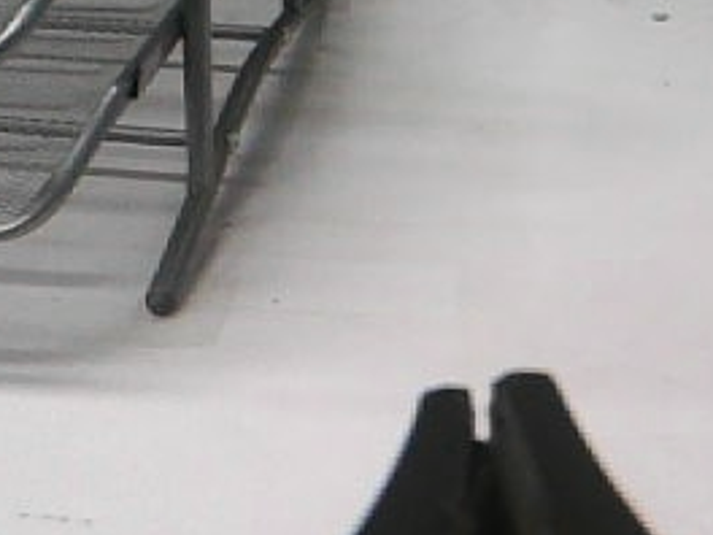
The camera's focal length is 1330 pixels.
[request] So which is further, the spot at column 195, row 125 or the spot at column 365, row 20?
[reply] the spot at column 365, row 20
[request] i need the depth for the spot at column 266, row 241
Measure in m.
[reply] 0.483 meters
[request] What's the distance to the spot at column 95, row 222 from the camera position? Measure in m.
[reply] 0.496 meters
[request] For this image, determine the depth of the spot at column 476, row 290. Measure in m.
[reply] 0.455 meters
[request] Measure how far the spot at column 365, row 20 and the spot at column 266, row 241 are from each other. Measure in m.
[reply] 0.200 meters
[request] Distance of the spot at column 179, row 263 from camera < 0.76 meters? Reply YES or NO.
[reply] YES
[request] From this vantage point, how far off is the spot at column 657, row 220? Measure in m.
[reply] 0.489 meters
